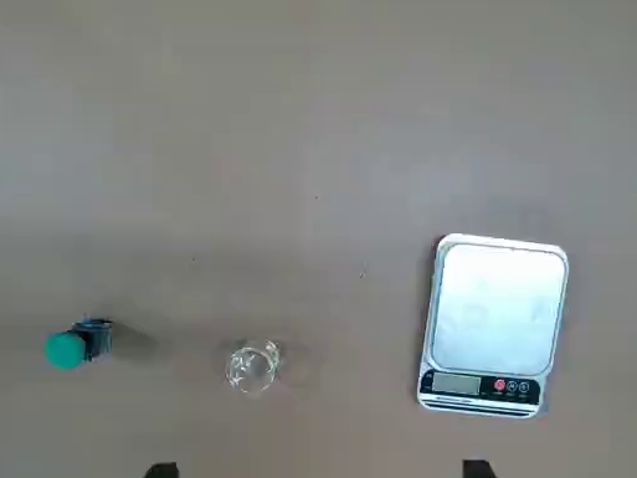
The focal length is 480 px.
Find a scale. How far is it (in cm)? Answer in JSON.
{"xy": [497, 296], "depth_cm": 52.3}
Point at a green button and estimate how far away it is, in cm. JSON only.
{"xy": [65, 345], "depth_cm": 47.8}
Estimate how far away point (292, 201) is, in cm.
53.4
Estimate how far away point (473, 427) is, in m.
0.579
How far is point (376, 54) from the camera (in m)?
0.512
